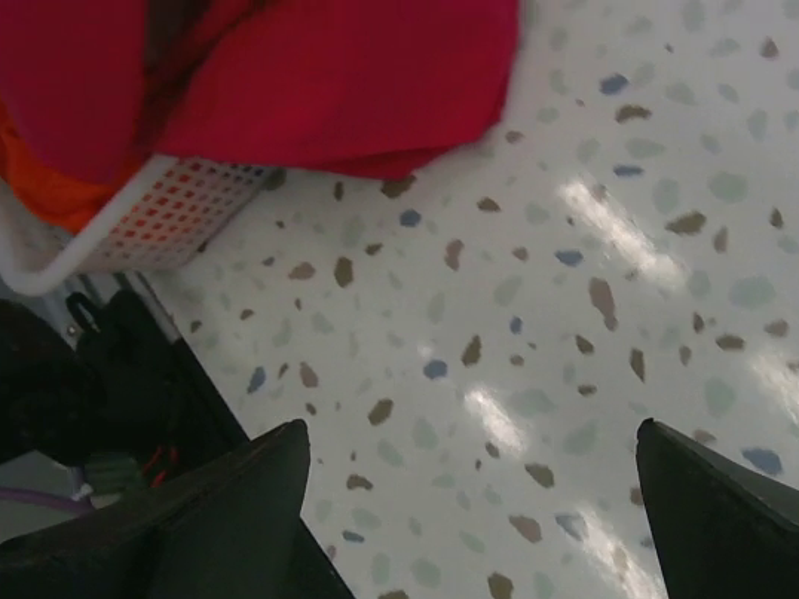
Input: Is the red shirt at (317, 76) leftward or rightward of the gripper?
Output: Left.
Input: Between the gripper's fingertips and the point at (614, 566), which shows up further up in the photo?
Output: The gripper's fingertips.
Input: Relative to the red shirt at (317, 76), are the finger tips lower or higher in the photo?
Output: Lower.
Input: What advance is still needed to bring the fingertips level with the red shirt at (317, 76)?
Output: 0.202 m.
